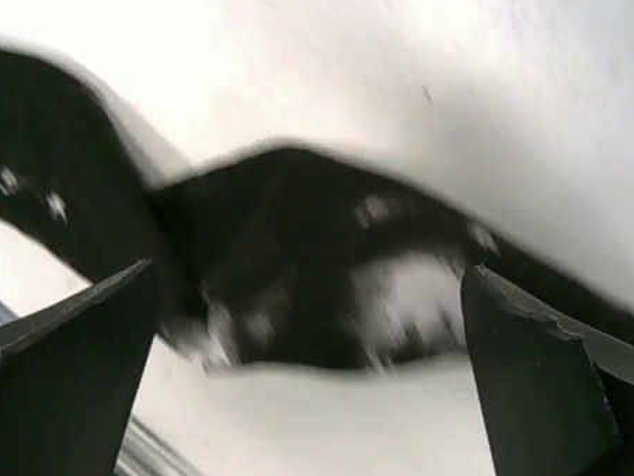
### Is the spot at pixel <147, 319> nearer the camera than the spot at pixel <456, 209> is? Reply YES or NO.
YES

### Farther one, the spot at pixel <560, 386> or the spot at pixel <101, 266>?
The spot at pixel <101, 266>

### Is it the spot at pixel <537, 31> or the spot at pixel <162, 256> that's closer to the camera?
The spot at pixel <537, 31>

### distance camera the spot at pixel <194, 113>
32.9cm

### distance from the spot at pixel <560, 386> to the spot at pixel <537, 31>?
23.0cm

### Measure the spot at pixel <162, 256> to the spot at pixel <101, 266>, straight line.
4.9cm

